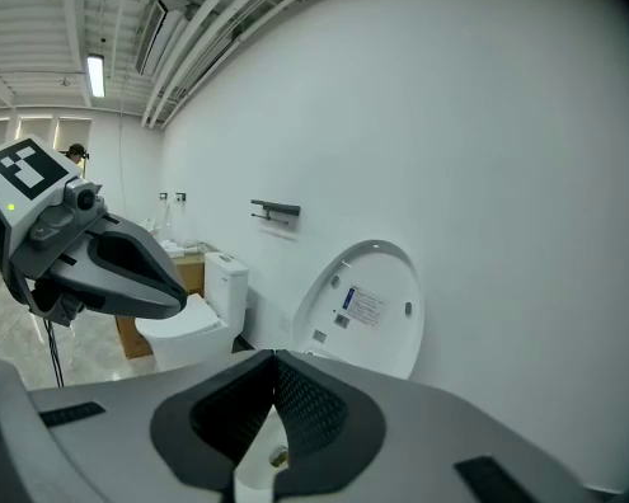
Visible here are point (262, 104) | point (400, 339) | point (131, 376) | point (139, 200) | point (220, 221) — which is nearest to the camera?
point (400, 339)

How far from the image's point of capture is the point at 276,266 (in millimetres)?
1067

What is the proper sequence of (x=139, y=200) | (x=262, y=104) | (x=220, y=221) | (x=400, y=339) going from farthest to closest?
(x=139, y=200) → (x=220, y=221) → (x=262, y=104) → (x=400, y=339)

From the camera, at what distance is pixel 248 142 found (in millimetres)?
1178

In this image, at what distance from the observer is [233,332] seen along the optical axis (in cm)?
101.0

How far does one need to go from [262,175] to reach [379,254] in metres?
0.845

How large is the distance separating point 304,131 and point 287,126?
14.2 cm

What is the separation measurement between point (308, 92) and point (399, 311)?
1.127 m

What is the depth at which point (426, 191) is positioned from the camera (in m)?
0.627

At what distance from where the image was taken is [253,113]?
1.138 metres

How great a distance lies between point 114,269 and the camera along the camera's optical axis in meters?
0.090

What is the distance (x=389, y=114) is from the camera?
0.668m

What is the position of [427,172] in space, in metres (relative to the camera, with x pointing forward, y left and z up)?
(0.619, -0.402, 0.273)

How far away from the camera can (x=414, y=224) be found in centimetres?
65.6

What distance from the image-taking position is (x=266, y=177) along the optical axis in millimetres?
1087

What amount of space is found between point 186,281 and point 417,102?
152.8 centimetres

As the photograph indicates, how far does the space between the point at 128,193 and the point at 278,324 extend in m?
4.327

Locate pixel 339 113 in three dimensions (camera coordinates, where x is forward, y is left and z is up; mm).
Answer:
(787, -138, 632)

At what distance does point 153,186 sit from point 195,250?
3435 millimetres

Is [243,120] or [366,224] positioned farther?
[243,120]

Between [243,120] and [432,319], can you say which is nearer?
[432,319]

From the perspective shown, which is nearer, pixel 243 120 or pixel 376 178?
pixel 376 178

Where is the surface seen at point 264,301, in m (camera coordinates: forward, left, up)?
(1.138, 0.303, -0.316)
